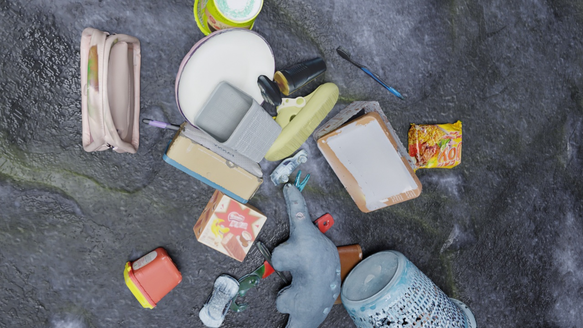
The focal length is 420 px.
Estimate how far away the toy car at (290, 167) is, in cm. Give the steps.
Endpoints: (305, 149), (273, 183)
Physical size ≈ 9.0 cm
Size in the image = √((305 - 273)² + (183 - 149)²) = 47 px
Depth = focal length · physical size / size in the image = 420 · 9.0 / 47 = 80.4 cm
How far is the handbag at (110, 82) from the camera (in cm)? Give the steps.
Endpoints: (103, 31), (103, 151)
Physical size ≈ 17.4 cm
Size in the image = 151 - 31 = 120 px
Depth = focal length · physical size / size in the image = 420 · 17.4 / 120 = 60.9 cm
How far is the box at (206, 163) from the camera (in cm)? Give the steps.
Endpoints: (171, 140), (252, 197)
Physical size ≈ 17.5 cm
Size in the image = √((252 - 171)² + (197 - 140)²) = 99 px
Depth = focal length · physical size / size in the image = 420 · 17.5 / 99 = 74.2 cm
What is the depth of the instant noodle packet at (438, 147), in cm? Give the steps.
Endpoints: (408, 143), (462, 143)
Physical size ≈ 11.8 cm
Size in the image = 462 - 408 = 54 px
Depth = focal length · physical size / size in the image = 420 · 11.8 / 54 = 91.8 cm
